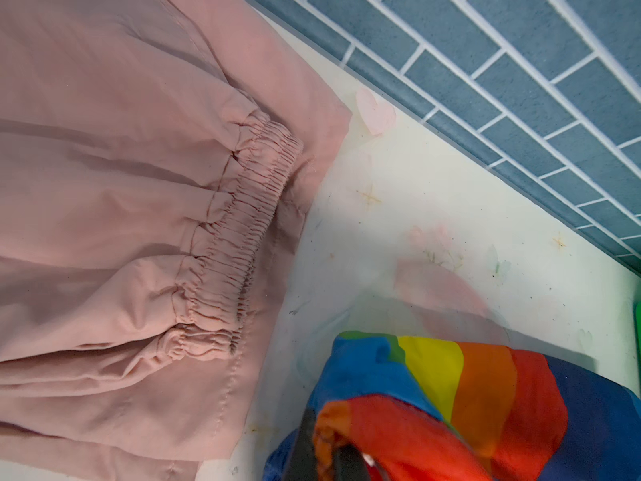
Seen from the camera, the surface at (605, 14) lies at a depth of twenty-two centimetres.
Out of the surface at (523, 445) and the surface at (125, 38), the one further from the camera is the surface at (523, 445).
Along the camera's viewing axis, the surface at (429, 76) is thirty-one centimetres out.
